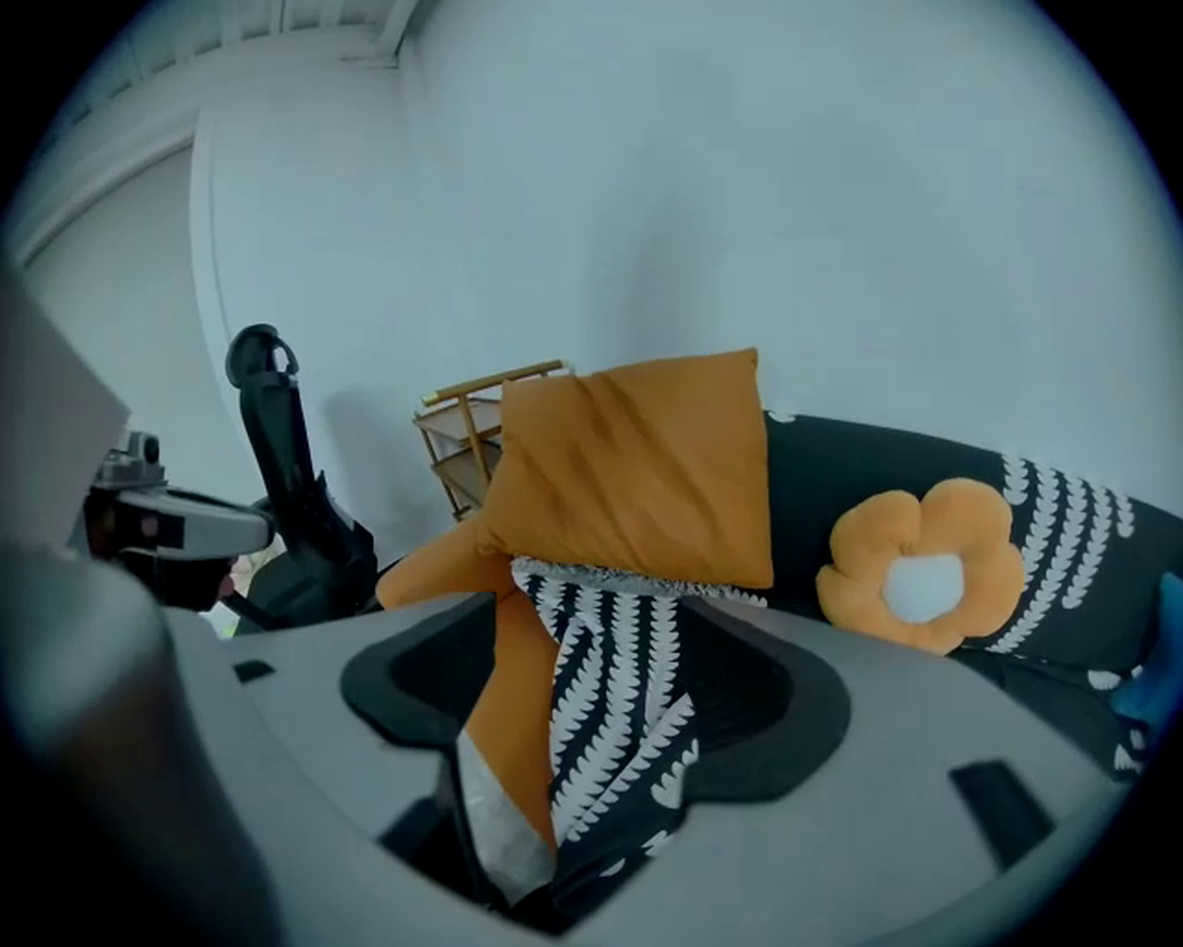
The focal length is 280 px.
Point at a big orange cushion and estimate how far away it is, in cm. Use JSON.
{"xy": [638, 468], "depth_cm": 42.7}
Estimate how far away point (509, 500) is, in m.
0.475
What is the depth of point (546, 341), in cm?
79.2
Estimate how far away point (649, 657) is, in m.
0.366
